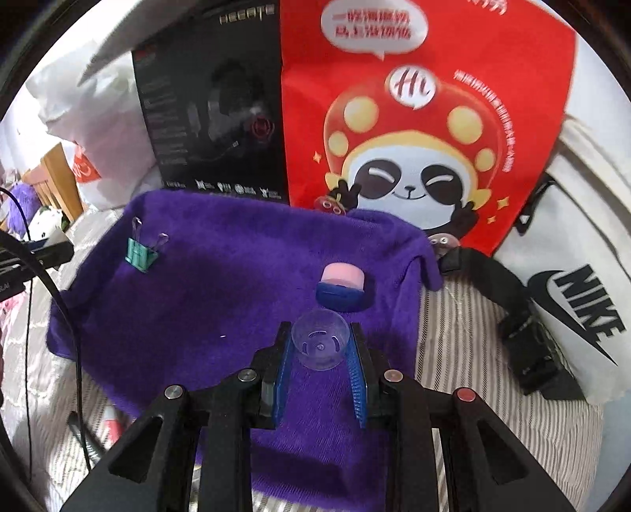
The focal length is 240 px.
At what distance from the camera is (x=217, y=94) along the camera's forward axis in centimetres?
17.7

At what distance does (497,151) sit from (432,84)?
72mm

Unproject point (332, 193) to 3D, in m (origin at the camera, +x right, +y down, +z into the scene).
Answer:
(0.011, -0.067, 0.214)

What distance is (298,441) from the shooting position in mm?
126

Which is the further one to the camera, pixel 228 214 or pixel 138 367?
pixel 228 214

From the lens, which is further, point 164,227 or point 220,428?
point 164,227

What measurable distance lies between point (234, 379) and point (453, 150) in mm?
198

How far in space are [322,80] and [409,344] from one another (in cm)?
19.7

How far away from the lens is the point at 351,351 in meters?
0.101

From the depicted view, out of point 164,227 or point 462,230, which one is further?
point 164,227

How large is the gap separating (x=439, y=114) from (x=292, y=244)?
168 mm

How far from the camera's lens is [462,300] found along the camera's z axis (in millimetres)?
201

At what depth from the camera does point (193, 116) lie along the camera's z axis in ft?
0.660

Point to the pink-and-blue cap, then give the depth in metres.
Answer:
(342,280), 0.184 metres

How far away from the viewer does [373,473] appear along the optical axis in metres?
0.110

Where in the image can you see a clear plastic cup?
(320, 345)

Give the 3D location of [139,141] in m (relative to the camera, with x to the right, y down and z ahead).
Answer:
(-0.250, -0.176, 0.231)

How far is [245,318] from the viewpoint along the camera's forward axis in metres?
0.181

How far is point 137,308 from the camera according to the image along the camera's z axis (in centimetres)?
18.0
